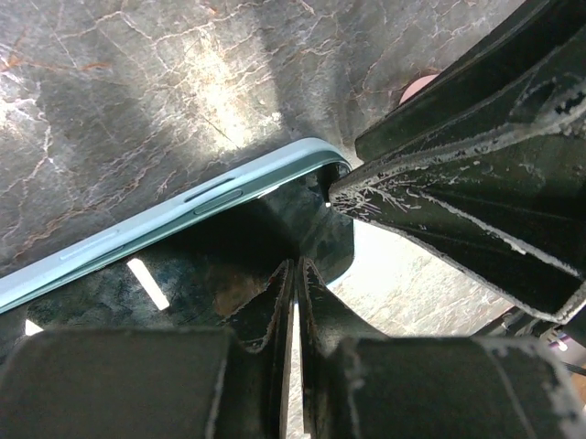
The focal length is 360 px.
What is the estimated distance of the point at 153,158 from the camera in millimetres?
117

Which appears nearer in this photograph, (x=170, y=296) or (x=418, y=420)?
(x=418, y=420)

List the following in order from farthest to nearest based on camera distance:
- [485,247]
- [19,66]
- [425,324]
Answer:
1. [425,324]
2. [485,247]
3. [19,66]

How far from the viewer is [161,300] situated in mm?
128

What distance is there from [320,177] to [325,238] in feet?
0.101

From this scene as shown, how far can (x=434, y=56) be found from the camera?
0.498 ft

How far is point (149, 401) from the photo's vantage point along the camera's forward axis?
0.031m

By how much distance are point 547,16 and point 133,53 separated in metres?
0.106

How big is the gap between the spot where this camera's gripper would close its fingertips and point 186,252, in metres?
0.046

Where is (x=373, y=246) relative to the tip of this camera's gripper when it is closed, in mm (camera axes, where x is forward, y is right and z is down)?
(46, 42, -5)

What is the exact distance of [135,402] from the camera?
0.100 feet

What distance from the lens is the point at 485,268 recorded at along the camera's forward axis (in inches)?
4.34

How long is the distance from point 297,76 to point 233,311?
84 millimetres

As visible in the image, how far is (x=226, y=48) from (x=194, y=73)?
1.3 cm

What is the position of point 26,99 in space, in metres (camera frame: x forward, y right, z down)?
(0.094, -0.072, -0.032)

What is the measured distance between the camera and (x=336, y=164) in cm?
13.3

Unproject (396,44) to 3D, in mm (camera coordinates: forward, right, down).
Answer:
(140, 38, -70)

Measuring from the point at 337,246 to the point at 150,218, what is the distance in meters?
0.079

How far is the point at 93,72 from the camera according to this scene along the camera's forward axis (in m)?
0.098

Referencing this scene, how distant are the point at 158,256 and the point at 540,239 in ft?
0.365

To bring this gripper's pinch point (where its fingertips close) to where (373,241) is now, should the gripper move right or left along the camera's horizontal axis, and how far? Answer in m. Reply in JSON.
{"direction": "right", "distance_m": 0.042}

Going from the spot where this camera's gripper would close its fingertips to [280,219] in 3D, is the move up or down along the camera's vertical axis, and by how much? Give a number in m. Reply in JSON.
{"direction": "up", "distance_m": 0.019}

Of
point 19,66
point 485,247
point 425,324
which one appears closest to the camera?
point 19,66

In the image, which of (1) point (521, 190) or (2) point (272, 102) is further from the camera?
(2) point (272, 102)

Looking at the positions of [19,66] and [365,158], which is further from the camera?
[365,158]

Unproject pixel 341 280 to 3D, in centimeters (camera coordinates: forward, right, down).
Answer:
(19.6, 2.4, 3.2)

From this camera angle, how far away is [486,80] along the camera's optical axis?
10.1 centimetres
